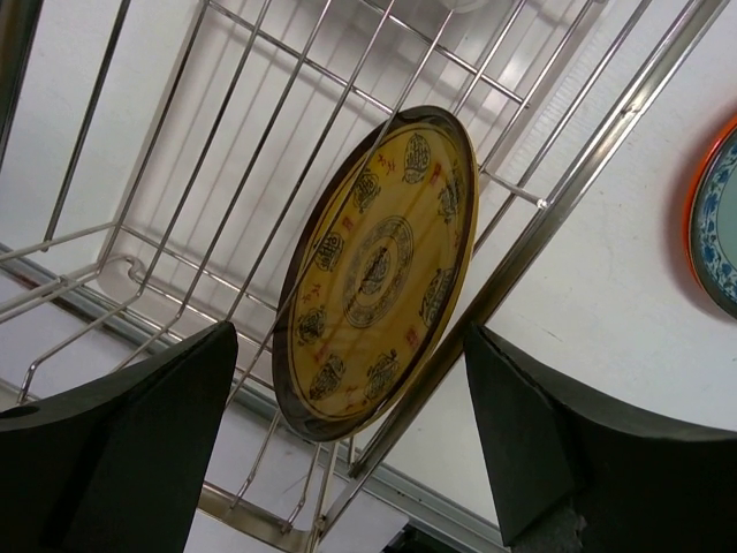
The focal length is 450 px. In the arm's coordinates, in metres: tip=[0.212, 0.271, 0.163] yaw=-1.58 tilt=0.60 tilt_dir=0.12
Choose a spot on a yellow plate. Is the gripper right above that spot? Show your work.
Yellow plate: pixel (370, 311)
Where the gripper would land: (368, 277)
Offset right in the picture ≈ 0.002 m
Offset up in the picture ≈ -0.013 m
Picture right, in the arm's axes = (cos(yaw), sin(yaw)) = (cos(-1.58), sin(-1.58)) = (-0.009, -1.000)
Picture up, in the arm's axes = (-sin(yaw), cos(yaw)) = (1.000, -0.009)
Move = offset right * picture right + offset up * picture up = 0.002 * (-0.009, -1.000) + (-0.013) * (1.000, -0.009) = (-0.013, -0.002) m
Target = tip + move = (0.212, 0.271) + (-0.013, -0.002) = (0.199, 0.269) m
Length of the move = sqrt((-0.013)^2 + (-0.002)^2) = 0.013 m
Lined up (within 0.02 m)? 0.013 < 0.02, so yes
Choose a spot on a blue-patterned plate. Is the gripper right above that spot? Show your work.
Blue-patterned plate: pixel (712, 221)
Where the gripper would land: (368, 277)
Offset right in the picture ≈ 0.197 m
Offset up in the picture ≈ 0.020 m
Picture right, in the arm's axes = (cos(yaw), sin(yaw)) = (cos(-1.58), sin(-1.58)) = (-0.009, -1.000)
Picture up, in the arm's axes = (-sin(yaw), cos(yaw)) = (1.000, -0.009)
Move = offset right * picture right + offset up * picture up = 0.197 * (-0.009, -1.000) + 0.020 * (1.000, -0.009) = (0.018, -0.197) m
Target = tip + move = (0.212, 0.271) + (0.018, -0.197) = (0.230, 0.074) m
Length of the move = sqrt(0.018^2 + (-0.197)^2) = 0.198 m
Lined up (within 0.02 m)? 0.198 >= 0.02, so no
